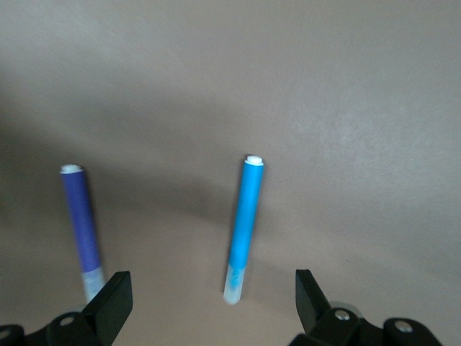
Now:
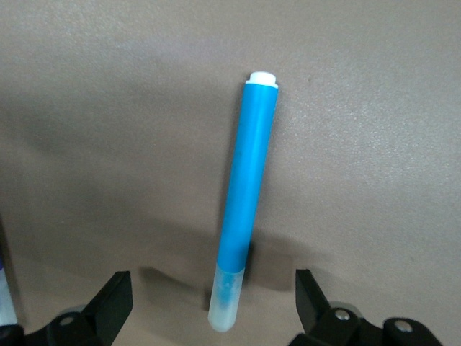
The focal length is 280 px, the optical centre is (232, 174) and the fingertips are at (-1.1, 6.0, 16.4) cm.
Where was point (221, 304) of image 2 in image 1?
[231, 287]
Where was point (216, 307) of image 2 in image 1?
[228, 289]
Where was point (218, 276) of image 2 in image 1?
[229, 271]
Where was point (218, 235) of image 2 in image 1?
[229, 246]
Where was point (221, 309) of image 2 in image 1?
[231, 290]
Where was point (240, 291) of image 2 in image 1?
[243, 280]
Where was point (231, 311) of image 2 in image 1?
[238, 291]
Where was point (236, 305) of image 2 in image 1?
[240, 289]
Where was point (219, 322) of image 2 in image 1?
[230, 299]
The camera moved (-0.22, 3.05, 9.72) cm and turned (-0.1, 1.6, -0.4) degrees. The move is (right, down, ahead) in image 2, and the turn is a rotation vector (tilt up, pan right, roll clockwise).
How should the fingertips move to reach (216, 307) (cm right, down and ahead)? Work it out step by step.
Match in image 1: (228, 289)
Lens distortion: small, but there's too little parallax to triangulate reliably
Depth by eye ≈ 14.7 cm
Right of the camera = (x − centre x) × depth / focal length = (216 − 232) × 14.7 / 280 = -0.8 cm
Down from the camera = (y − centre y) × depth / focal length = (307 − 174) × 14.7 / 280 = 7.0 cm
Offset = (right, down, depth) − fingertips = (-0.8, 7.0, 14.7) − (-1.1, 6.0, 16.4) = (0.3, 1.0, -1.7) cm
If I closed now, would that point be between the fingertips? yes
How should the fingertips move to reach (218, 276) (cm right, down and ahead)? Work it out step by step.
Match in image 1: (229, 271)
Lens distortion: small
Corrected for the turn = (229, 271) rotated by (0.1, -1.6, 0.4) degrees = (221, 270)
Disparity in y = 270 − 276 = -6 px, too small to triangulate
Depth by eye ≈ 14.2 cm
Right of the camera = (x − centre x) × depth / focal length = (218 − 232) × 14.2 / 280 = -0.7 cm
Down from the camera = (y − centre y) × depth / focal length = (276 − 174) × 14.2 / 280 = 5.2 cm
Offset = (right, down, depth) − fingertips = (-0.7, 5.2, 14.2) − (-1.1, 6.0, 16.4) = (0.4, -0.8, -2.2) cm
If I closed now, would that point be between the fingertips? yes
